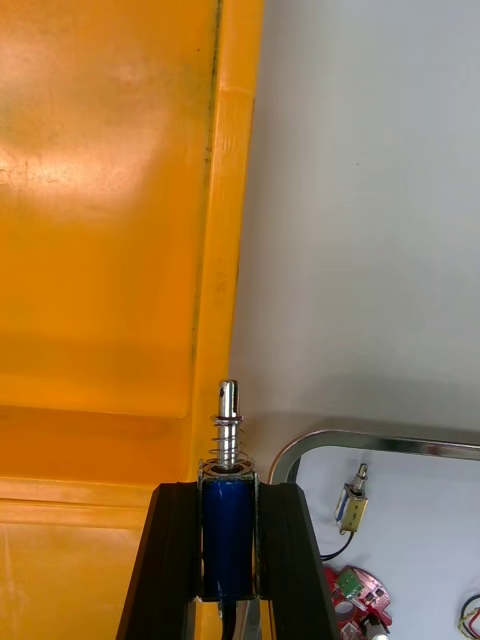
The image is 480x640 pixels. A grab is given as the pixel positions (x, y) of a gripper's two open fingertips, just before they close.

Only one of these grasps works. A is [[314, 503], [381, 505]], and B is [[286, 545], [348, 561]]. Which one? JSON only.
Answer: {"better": "A", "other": "misses"}

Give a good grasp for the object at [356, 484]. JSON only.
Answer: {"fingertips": [[323, 502], [371, 507]]}

